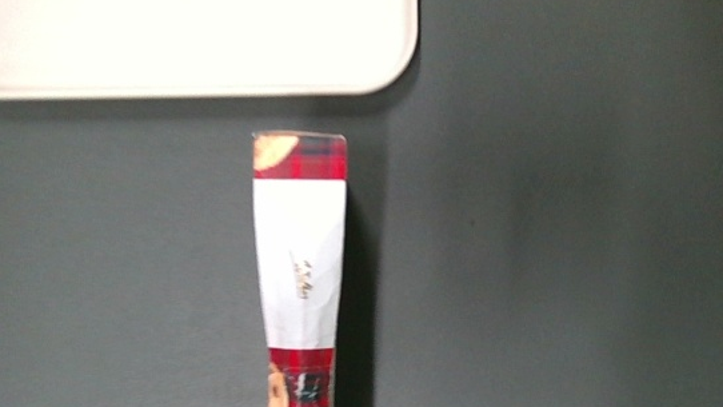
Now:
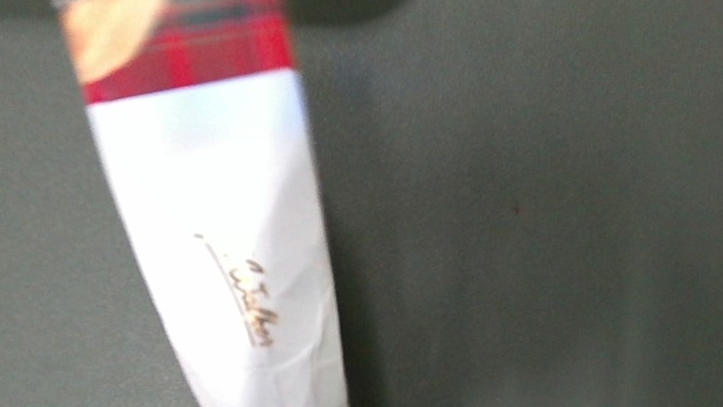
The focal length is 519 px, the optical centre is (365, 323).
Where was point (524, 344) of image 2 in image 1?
[478, 304]
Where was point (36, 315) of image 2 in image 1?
[190, 289]
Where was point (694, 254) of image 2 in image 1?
[583, 247]
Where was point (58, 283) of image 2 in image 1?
[202, 270]
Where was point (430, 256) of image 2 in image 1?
[420, 252]
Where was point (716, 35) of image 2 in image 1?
[593, 115]
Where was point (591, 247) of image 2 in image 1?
[518, 244]
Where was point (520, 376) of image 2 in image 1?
[476, 323]
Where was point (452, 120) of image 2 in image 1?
[432, 170]
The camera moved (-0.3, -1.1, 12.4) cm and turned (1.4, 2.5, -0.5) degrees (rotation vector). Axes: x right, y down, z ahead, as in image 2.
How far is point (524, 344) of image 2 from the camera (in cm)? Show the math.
Match in image 1: (478, 304)
Lens distortion: small
With the camera's turn undone = (478, 304) rotated by (-1.4, -2.5, 0.5) degrees = (455, 318)
Disparity in x = 455 - 524 = -69 px
Pixels from centre = 455 - 365 = 90 px
Depth = (focal length × move right - pixels from centre × move ahead) / disparity = (519 × (-0.3) - 90 × 12.4) / (-69) = (-155.7 - 1116) / (-69) = -1271.7 / (-69) = 18.4 cm
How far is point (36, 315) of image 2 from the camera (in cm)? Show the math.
Match in image 1: (190, 289)
Lens distortion: small
With the camera's turn undone = (190, 289) rotated by (-1.4, -2.5, 0.5) degrees = (165, 300)
Disparity in x = 165 - 36 = 129 px
Pixels from centre = 165 - 365 = -200 px
Depth = (focal length × move right - pixels from centre × move ahead) / disparity = (519 × (-0.3) - (-200) × 12.4) / 129 = (-155.7 - (-2480)) / 129 = 2324.3 / 129 = 18.0 cm
